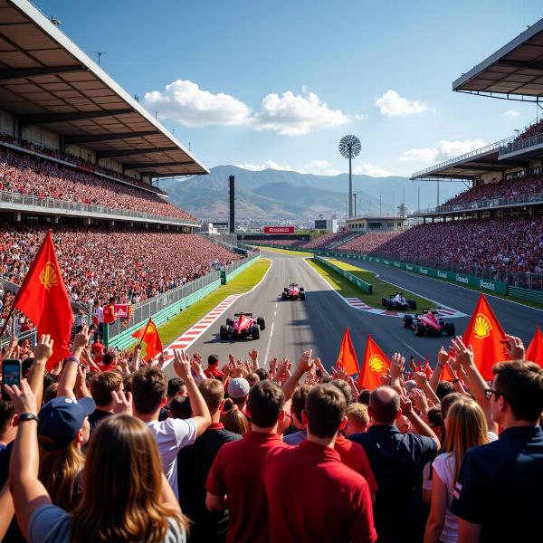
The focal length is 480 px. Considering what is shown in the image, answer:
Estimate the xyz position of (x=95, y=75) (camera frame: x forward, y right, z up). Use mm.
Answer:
(30500, -11223, 12493)

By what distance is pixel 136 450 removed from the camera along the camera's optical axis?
2.00 m

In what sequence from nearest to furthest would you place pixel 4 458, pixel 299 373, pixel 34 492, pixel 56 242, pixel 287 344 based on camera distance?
1. pixel 34 492
2. pixel 4 458
3. pixel 299 373
4. pixel 287 344
5. pixel 56 242

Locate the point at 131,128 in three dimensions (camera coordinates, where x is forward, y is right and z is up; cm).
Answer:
(4388, -1282, 1316)

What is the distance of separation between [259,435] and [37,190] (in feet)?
101

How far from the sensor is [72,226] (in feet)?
114

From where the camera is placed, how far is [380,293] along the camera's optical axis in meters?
36.0

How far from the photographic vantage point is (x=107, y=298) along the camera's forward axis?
70.9 ft

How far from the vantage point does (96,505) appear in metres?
1.96

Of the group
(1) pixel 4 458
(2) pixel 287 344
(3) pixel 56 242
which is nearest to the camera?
(1) pixel 4 458

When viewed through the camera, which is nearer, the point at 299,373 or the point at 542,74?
the point at 299,373

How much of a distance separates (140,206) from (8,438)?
4860cm

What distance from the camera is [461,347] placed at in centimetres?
429

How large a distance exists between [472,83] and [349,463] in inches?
1885

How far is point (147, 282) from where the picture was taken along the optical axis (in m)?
28.4

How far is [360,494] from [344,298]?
31.9 m

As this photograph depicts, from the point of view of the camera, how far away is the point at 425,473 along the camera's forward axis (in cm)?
369

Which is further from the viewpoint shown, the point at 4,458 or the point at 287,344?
the point at 287,344

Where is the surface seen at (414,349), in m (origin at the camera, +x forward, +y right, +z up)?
(18.88, 5.62, -3.09)

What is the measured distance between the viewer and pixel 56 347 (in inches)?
288

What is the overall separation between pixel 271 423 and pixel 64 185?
36.3 metres

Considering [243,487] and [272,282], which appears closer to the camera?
[243,487]

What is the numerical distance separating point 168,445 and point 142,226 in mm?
50601
